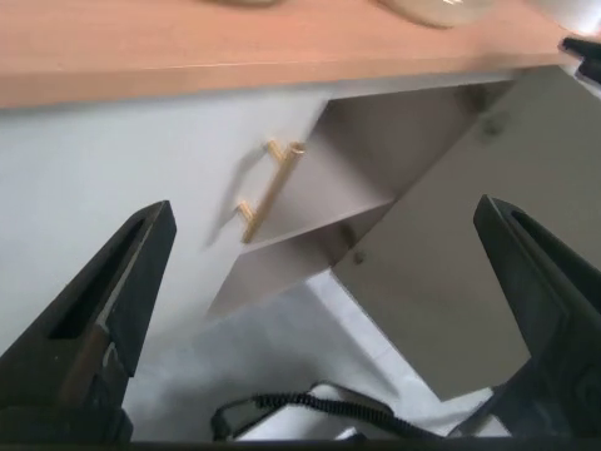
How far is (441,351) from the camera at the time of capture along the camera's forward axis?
0.856 meters

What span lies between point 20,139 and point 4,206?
0.166ft

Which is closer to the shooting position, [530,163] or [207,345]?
[530,163]

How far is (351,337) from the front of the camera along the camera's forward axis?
1.056 metres

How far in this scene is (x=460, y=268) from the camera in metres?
0.749

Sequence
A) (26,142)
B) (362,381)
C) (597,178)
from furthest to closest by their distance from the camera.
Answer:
(362,381) → (597,178) → (26,142)

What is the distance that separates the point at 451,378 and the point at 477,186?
441 millimetres

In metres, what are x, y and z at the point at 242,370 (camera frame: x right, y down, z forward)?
(-0.130, 0.323, 0.904)

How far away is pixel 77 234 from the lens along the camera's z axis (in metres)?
0.272

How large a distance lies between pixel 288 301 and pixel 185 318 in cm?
42.5

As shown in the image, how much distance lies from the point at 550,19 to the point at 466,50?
1.061 ft

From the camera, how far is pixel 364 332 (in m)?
1.080

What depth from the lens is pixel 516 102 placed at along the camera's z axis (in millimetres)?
583

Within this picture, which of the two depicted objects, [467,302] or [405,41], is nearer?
[405,41]

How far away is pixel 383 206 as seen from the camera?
0.816 metres

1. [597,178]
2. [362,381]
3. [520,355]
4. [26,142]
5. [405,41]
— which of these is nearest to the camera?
[26,142]

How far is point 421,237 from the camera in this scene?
77.8 centimetres

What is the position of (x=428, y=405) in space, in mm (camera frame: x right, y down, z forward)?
(330, 462, 1041)

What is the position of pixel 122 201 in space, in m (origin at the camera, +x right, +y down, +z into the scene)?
(-0.119, -0.016, 0.272)

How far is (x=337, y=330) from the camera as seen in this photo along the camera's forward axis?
3.453ft

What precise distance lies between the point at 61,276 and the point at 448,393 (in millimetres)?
842

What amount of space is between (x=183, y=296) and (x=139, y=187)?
304mm

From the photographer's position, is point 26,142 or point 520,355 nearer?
point 26,142
